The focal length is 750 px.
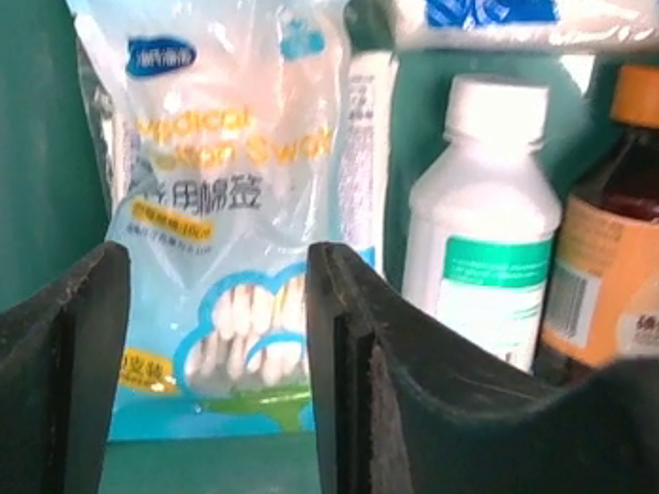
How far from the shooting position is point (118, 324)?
0.126 metres

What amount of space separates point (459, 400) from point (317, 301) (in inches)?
1.88

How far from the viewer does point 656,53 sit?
0.227m

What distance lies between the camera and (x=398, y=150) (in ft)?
0.815

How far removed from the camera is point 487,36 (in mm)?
216

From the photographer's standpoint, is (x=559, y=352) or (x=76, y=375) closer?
(x=76, y=375)

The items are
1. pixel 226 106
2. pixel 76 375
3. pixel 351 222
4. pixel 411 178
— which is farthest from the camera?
pixel 411 178

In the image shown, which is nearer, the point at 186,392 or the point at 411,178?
the point at 186,392

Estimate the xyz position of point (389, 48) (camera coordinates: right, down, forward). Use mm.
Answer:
(18, -60, 224)

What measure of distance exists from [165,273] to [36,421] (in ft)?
0.460

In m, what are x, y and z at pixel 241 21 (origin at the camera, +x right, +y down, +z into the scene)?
(-0.024, -0.061, 0.197)

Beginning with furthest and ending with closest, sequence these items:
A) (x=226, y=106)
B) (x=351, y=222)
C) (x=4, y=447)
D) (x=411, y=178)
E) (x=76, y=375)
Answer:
(x=411, y=178) > (x=351, y=222) > (x=226, y=106) > (x=76, y=375) > (x=4, y=447)

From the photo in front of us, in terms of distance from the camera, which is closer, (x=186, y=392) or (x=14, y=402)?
(x=14, y=402)

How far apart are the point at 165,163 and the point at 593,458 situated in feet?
0.603

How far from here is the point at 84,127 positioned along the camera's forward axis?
24.5 cm

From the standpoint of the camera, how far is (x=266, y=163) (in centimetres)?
20.2

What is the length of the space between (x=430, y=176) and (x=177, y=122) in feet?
0.260

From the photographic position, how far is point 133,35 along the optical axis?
20.1cm

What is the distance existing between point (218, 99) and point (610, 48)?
0.113 m

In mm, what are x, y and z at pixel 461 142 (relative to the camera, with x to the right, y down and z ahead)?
(39, -32, 226)

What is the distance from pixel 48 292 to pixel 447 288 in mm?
142

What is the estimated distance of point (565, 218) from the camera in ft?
0.768

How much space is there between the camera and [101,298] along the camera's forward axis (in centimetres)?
11.2
